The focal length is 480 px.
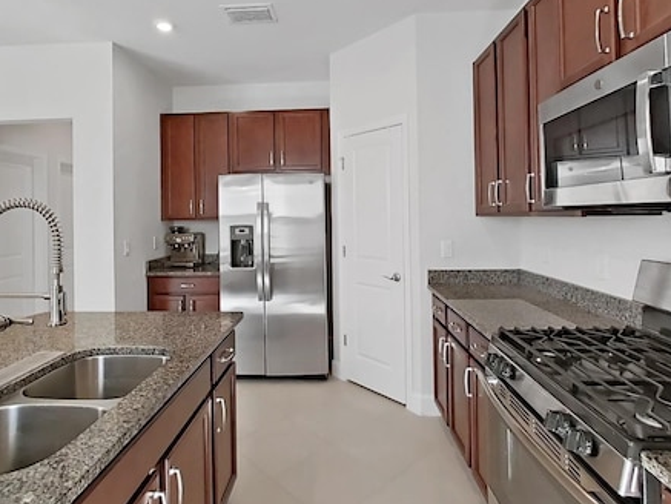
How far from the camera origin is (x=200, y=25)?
3.27m

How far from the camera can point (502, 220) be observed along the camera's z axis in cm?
335

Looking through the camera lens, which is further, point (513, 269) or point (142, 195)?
point (142, 195)

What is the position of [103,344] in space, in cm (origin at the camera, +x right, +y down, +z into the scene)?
(-87, 34, 182)

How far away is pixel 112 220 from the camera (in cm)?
362

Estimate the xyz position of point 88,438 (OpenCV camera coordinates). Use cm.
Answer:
(-53, 39, 104)

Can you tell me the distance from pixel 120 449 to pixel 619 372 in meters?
1.29

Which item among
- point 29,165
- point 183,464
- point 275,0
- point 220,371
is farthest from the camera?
point 29,165

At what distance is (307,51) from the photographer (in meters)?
3.87

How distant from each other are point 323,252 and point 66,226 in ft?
10.4

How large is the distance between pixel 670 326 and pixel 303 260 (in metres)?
2.80

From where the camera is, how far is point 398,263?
3.50m

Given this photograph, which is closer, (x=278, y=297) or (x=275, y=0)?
(x=275, y=0)

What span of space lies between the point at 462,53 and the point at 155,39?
2.27 metres

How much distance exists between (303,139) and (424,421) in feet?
8.58

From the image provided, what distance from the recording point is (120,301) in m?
3.75

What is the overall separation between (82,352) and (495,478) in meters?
1.56

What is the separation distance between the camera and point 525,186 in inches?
91.8

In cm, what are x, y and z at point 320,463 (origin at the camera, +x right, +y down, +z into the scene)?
(-9, 116, 280)

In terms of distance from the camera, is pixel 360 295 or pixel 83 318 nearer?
pixel 83 318

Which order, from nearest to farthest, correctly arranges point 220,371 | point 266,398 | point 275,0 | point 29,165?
point 220,371 < point 275,0 < point 266,398 < point 29,165

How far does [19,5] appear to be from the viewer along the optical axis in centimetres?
286

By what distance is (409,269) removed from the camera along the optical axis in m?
3.42
